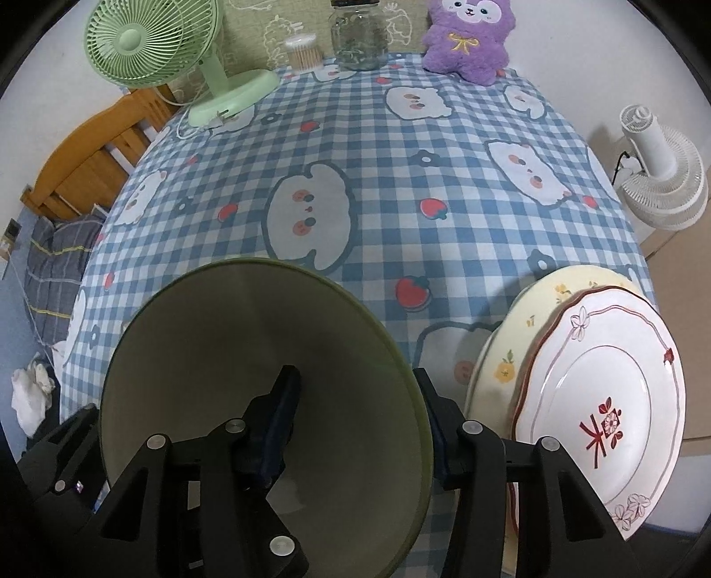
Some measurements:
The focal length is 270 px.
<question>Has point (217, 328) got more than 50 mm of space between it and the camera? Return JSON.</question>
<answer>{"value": true}</answer>
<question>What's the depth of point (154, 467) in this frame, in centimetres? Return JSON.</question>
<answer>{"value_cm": 5.1}</answer>
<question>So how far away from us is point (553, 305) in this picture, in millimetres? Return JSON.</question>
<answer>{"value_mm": 127}</answer>
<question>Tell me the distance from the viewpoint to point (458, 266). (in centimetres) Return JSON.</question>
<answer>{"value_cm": 18.6}</answer>
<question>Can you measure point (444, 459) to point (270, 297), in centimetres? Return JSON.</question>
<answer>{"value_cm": 8.1}</answer>
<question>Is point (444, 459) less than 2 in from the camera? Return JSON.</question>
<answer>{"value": false}</answer>
